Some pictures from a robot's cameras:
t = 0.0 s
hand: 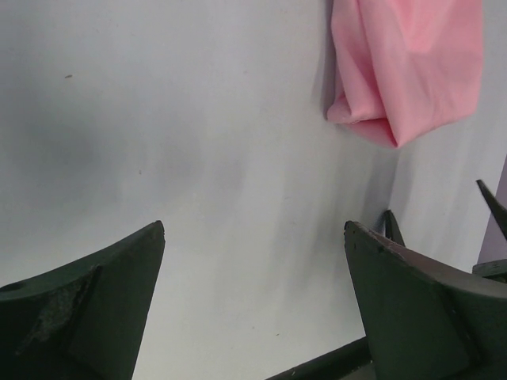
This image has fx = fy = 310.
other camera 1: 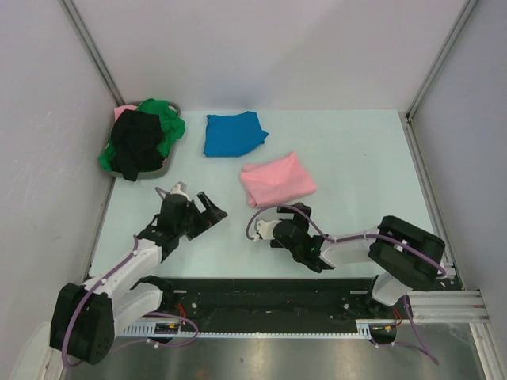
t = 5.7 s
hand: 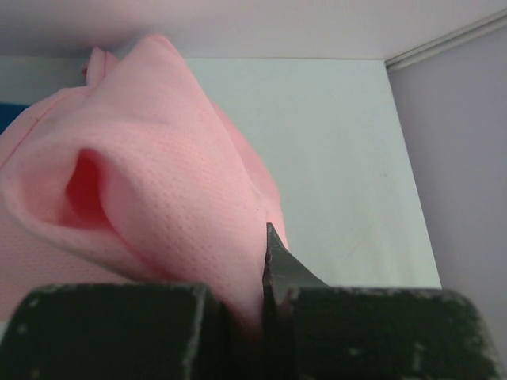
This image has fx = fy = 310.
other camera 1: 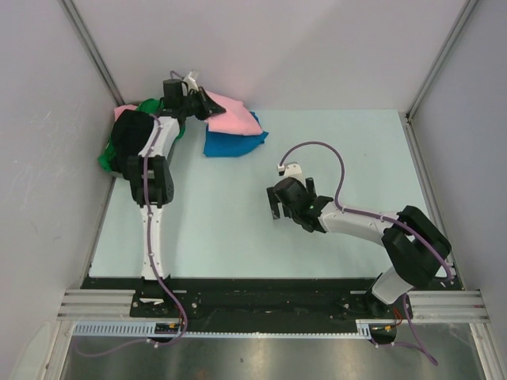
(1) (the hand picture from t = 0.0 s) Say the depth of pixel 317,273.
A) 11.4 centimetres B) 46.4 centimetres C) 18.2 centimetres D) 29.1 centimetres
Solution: D
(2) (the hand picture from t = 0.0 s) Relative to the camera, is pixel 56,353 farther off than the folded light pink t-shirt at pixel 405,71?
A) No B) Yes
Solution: A
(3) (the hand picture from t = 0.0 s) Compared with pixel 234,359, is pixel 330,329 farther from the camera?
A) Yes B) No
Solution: A
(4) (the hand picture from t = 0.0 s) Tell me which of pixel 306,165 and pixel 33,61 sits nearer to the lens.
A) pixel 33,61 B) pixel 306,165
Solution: A
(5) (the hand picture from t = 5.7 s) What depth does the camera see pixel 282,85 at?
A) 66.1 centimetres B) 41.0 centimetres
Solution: B
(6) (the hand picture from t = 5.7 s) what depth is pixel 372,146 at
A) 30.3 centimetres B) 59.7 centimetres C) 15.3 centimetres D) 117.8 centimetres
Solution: B
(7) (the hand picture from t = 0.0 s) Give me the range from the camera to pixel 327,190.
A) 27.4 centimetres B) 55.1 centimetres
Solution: A
